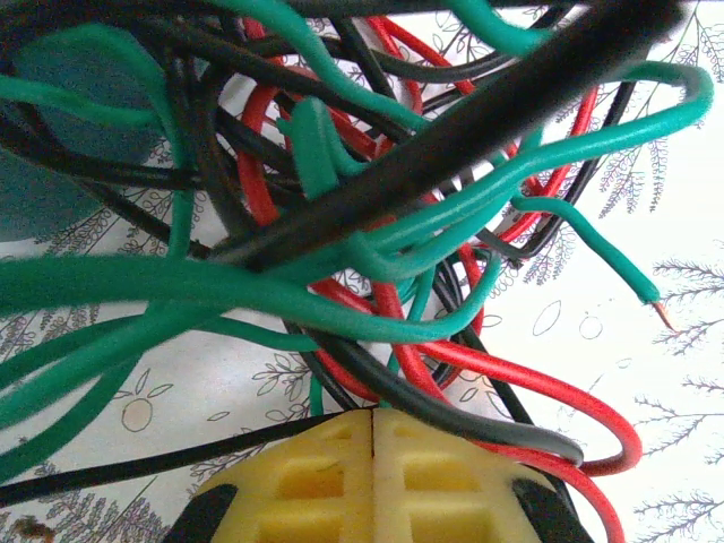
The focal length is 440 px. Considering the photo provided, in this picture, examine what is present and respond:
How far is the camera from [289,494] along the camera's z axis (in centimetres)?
7.1

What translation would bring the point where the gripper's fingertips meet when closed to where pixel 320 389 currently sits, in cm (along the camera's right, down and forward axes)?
(-1.3, -0.5, 1.7)

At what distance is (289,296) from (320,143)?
18 millimetres

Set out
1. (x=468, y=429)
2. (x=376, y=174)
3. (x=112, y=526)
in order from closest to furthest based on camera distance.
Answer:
(x=376, y=174), (x=468, y=429), (x=112, y=526)

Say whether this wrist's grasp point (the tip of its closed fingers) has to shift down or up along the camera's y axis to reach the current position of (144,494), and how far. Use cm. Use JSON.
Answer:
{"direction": "down", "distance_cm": 2.2}

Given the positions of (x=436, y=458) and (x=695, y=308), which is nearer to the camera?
(x=436, y=458)

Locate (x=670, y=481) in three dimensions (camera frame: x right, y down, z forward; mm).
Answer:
(74, 51, 106)

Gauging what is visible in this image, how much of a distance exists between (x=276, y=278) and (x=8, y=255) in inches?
4.44

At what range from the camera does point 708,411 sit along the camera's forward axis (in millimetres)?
108

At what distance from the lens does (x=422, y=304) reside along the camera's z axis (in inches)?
4.11

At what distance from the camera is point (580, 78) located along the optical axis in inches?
1.39

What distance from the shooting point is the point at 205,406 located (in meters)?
0.113

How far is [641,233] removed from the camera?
0.383ft

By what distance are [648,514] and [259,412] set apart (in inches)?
3.85

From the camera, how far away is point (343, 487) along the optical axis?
0.065 meters

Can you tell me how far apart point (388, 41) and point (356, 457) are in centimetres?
10.7

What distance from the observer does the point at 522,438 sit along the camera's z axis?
75 millimetres

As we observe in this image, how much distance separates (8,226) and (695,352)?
0.167 meters

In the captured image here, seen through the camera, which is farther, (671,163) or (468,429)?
(671,163)

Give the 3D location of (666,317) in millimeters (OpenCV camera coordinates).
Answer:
(78, 12, 112)

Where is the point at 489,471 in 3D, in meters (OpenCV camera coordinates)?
(0.019, 0.030, 0.066)

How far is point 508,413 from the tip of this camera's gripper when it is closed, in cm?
3.8

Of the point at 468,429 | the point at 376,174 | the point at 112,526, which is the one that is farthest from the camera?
the point at 112,526

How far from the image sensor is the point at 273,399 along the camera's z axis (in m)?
0.113

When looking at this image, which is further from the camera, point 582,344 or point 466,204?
point 582,344

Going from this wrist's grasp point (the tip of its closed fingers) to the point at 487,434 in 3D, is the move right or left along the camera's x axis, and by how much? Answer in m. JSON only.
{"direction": "right", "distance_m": 0.017}

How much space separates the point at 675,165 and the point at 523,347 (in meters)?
0.066
